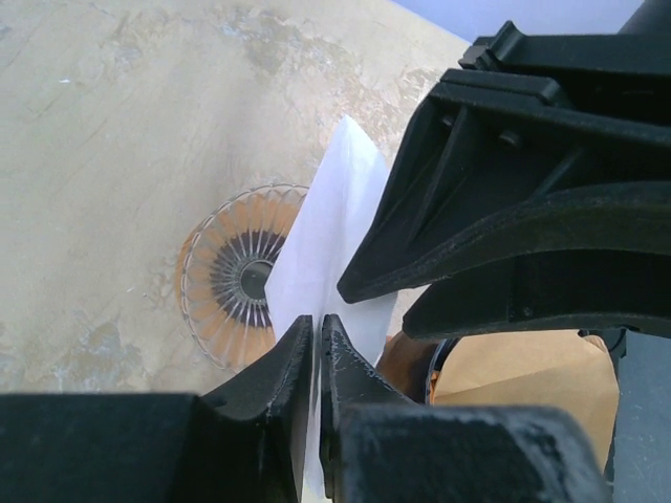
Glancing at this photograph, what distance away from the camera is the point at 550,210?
0.281 ft

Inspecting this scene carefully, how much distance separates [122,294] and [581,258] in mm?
348

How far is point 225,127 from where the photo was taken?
1.373 feet

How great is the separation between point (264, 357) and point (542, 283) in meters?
0.096

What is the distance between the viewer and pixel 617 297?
11.8 centimetres

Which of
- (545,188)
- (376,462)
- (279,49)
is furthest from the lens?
(279,49)

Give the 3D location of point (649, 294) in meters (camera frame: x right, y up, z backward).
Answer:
(0.086, -0.011, -0.112)

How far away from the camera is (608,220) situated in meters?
0.079

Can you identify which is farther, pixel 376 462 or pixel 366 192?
pixel 366 192

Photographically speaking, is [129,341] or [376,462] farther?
[129,341]

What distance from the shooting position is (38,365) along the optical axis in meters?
0.319

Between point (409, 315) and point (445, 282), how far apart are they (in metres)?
0.021

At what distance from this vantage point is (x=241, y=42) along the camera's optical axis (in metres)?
0.448

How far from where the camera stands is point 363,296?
146 millimetres

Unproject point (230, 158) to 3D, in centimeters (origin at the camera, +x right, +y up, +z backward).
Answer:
(-11.2, 9.7, -41.2)

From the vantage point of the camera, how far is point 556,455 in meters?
0.032

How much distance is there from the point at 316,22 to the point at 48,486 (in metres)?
0.546

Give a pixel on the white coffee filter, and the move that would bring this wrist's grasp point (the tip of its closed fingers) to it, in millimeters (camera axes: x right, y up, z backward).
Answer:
(336, 210), offset (6, 43, -14)
